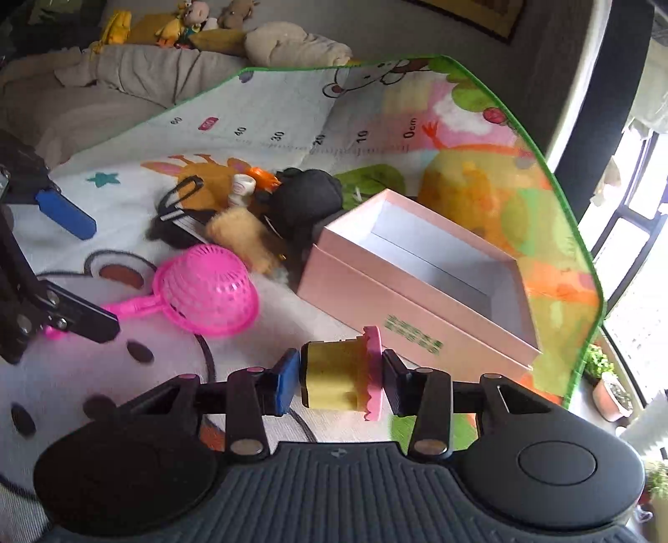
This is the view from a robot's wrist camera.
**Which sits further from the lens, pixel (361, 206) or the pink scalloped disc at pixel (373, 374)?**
pixel (361, 206)

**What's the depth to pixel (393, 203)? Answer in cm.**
38.9 centimetres

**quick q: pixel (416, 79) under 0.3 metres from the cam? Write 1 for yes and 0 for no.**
0

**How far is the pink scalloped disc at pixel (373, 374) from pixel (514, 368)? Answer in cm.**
15.0 centimetres

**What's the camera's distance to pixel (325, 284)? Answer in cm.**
24.9 centimetres

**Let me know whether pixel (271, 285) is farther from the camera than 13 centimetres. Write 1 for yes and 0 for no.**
1

